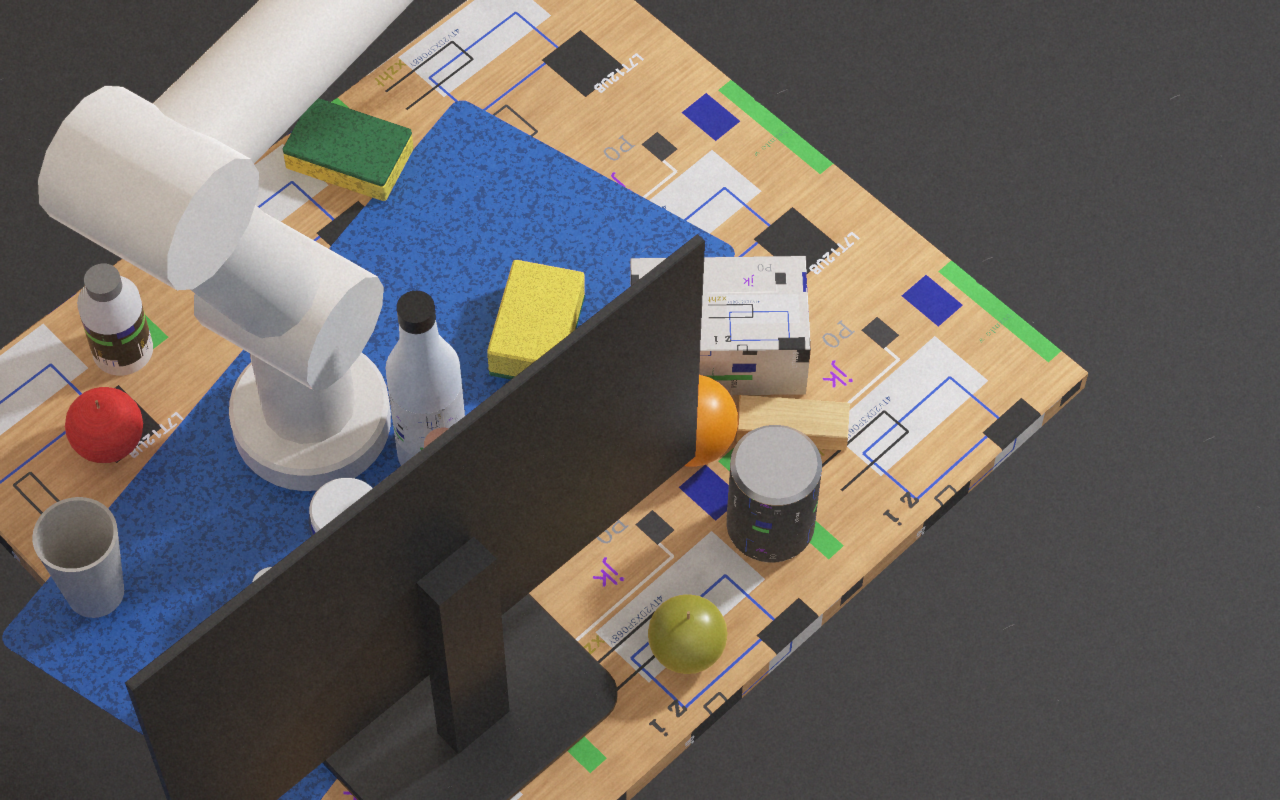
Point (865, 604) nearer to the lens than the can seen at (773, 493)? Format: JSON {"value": false}
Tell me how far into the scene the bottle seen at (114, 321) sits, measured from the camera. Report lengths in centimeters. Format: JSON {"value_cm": 241}
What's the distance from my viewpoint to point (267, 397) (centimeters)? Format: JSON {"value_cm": 236}
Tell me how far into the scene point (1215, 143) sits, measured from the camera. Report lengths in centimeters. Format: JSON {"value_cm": 364}
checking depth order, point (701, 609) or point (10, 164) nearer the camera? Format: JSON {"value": "point (701, 609)"}
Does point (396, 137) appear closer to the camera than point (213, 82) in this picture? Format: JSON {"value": false}
